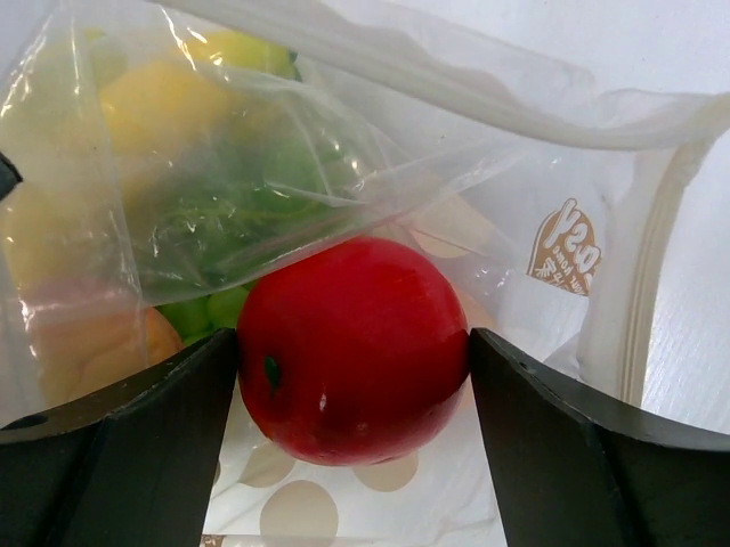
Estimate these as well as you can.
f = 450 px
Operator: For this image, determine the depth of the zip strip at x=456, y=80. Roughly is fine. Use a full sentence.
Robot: The depth of the zip strip at x=456, y=80 is 19 cm.
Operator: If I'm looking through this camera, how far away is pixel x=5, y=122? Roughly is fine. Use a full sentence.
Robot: The camera is separated from pixel x=5, y=122 by 15 cm.
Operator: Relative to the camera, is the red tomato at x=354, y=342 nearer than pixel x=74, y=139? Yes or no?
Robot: yes
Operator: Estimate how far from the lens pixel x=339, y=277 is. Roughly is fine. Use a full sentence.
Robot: Pixel x=339, y=277 has a depth from the camera of 13 cm.
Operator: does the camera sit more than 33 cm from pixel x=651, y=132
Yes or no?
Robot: no
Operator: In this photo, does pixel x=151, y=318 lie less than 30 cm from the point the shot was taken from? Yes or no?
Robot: yes
